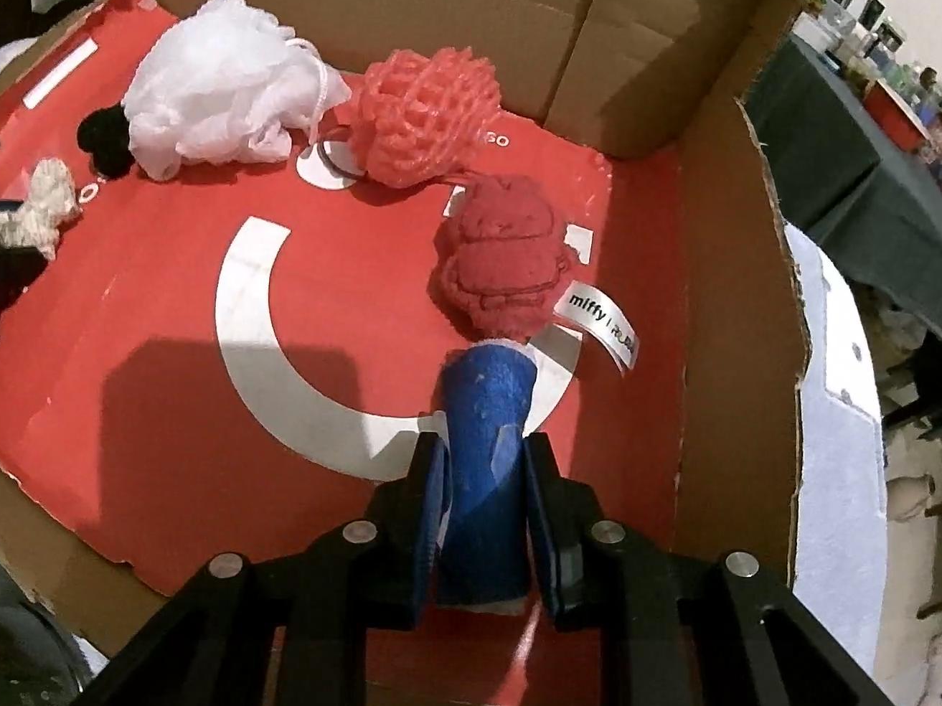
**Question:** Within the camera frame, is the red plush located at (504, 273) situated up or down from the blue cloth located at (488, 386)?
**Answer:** up

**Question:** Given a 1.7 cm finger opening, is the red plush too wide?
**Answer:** yes

